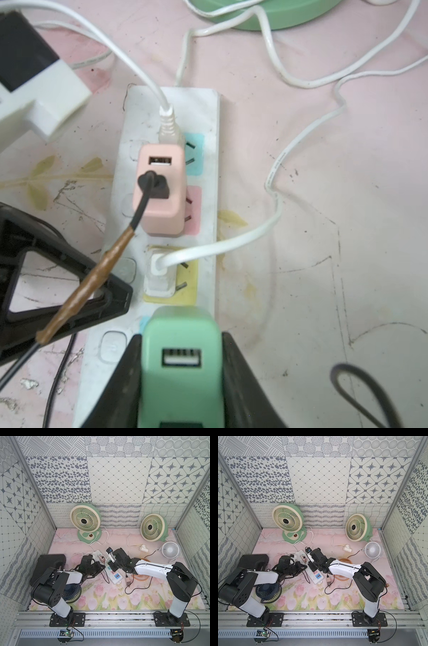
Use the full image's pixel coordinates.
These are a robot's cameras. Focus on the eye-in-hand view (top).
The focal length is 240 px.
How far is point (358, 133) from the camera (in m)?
0.219
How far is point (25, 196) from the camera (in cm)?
20.8
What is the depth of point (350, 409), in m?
0.155
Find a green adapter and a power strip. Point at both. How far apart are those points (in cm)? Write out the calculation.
Green adapter: pixel (180, 370), depth ~ 7.5 cm
Power strip: pixel (206, 110), depth ~ 19.4 cm
Difference across the image ~ 12.4 cm
Depth difference = 19.4 - 7.5 = 11.9 cm
Straight-line distance = sqrt(difference across the image**2 + depth difference**2) = sqrt(12.4**2 + 11.9**2) = 17.2 cm
